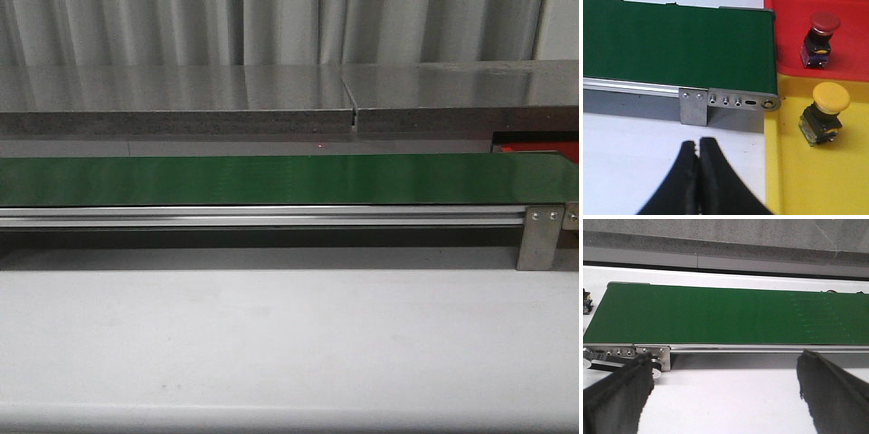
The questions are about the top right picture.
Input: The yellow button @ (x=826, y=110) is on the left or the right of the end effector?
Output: Right.
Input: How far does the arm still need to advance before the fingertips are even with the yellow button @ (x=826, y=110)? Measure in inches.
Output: 8.4 inches.
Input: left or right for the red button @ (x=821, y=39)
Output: Right.
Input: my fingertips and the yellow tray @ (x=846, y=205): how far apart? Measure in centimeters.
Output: 29.7 centimeters.
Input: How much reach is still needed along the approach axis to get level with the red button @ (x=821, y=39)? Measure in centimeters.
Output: 33.5 centimeters.
